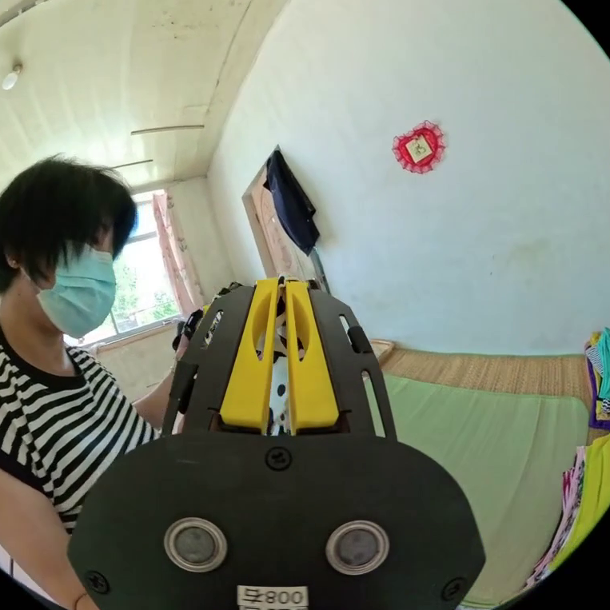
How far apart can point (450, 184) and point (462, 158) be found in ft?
0.510

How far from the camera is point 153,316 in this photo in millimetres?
3282

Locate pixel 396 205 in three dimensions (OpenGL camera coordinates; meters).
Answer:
(0.585, 0.602, -1.255)

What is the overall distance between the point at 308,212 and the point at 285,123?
89.7 cm

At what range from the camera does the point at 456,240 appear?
41.47 inches

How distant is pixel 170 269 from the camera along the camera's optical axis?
3.290 metres

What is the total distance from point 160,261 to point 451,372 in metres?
4.175

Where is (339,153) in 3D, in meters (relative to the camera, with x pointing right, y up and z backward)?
(0.275, 1.076, -1.393)

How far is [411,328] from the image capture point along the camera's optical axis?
4.906ft

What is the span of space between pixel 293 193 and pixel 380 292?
1110mm

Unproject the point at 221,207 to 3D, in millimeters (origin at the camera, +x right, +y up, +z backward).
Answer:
(-1394, 1644, -3401)

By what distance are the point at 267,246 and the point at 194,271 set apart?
5.015 feet

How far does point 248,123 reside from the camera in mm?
2001

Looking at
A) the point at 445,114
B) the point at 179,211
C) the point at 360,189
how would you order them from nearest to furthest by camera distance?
the point at 445,114, the point at 360,189, the point at 179,211

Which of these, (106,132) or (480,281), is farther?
(106,132)

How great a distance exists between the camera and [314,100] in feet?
4.236

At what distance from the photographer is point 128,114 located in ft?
4.702

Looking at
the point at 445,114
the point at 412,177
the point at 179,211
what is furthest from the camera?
the point at 179,211

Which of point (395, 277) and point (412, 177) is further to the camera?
point (395, 277)

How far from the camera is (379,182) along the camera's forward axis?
4.181 feet

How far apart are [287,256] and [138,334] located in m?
2.770

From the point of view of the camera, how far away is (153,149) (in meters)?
2.262

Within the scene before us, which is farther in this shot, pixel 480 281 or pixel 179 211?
pixel 179 211
